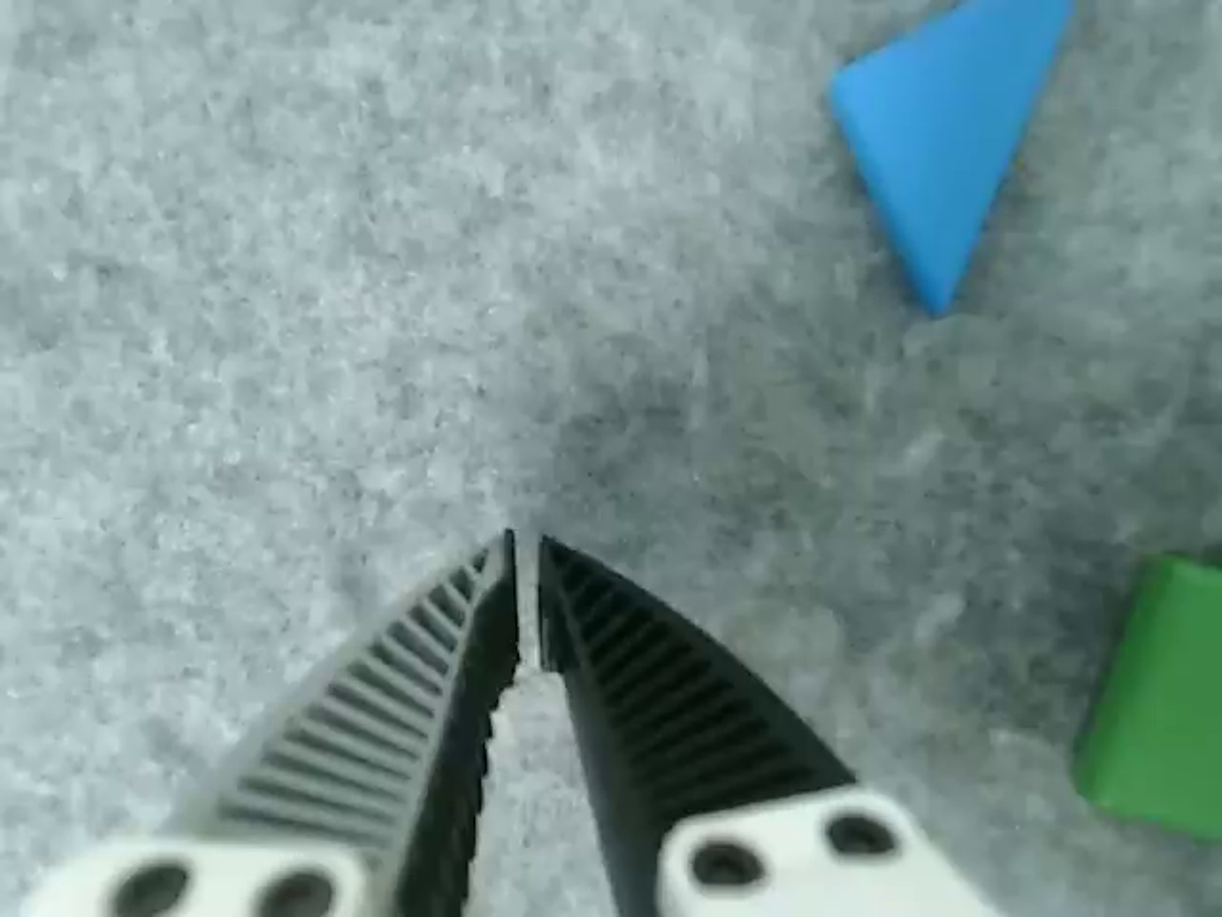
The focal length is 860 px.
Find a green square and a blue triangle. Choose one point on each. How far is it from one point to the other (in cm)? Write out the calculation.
Green square: at (1152, 749), depth ≈ 11.2 cm
Blue triangle: at (930, 109), depth ≈ 10.8 cm
Offset across the image ≈ 8.6 cm
Depth offset = 11.2 - 10.8 = 0.4 cm
Straight-line distance = √(offset across the image² + depth offset²) = √(8.6² + 0.4²) = 8.6 cm
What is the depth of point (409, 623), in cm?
10.3
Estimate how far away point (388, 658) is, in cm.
9.9
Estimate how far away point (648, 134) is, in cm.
12.1
